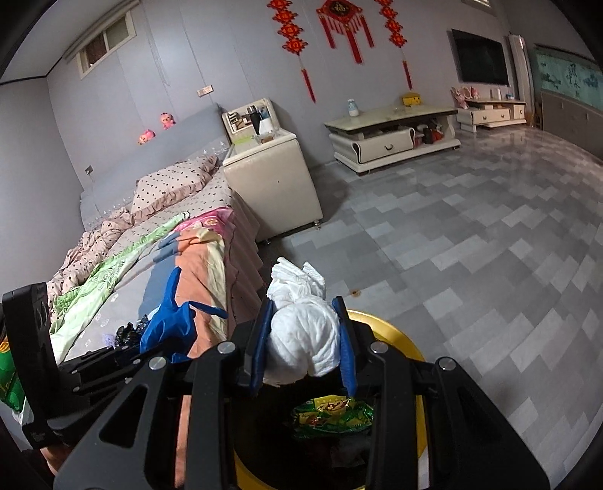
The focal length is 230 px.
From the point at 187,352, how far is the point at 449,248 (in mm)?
1185

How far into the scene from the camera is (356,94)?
2.09m

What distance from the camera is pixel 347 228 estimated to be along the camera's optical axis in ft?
4.59

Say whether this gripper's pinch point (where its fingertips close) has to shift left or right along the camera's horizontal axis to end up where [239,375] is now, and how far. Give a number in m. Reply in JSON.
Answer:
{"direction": "left", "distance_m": 0.022}

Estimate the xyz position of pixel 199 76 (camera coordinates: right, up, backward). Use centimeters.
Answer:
(-102.2, 167.7, -167.5)

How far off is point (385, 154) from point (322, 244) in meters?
1.10

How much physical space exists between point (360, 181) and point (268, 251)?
1.00 meters

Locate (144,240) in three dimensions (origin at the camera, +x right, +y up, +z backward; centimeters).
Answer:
(-92.9, 2.9, -112.7)

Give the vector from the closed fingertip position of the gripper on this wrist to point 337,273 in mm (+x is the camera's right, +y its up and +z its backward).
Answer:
(169, -104, -998)

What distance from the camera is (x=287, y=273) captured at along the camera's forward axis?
12.9 centimetres

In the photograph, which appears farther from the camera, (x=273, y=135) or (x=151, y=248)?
(x=273, y=135)

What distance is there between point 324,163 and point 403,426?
261.0 cm

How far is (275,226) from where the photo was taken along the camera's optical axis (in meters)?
1.45

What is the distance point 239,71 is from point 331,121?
1.09m

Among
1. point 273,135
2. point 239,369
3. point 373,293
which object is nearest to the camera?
point 239,369

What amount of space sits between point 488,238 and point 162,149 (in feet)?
8.57

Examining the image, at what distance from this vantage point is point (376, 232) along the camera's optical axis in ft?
4.21

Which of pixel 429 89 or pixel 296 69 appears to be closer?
pixel 296 69

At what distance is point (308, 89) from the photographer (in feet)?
6.54

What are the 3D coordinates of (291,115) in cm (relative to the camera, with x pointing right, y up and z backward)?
(-11.6, 133.3, -211.8)

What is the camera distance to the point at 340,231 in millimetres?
1399

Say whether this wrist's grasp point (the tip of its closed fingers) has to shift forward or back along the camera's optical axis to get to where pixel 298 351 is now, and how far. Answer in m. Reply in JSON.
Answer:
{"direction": "back", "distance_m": 0.041}

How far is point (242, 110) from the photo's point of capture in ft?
6.07

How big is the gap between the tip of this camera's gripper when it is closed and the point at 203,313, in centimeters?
38.4

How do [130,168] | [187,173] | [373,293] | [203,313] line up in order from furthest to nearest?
[130,168]
[187,173]
[373,293]
[203,313]

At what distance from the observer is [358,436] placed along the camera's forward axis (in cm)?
31.2

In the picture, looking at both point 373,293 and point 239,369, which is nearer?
point 239,369
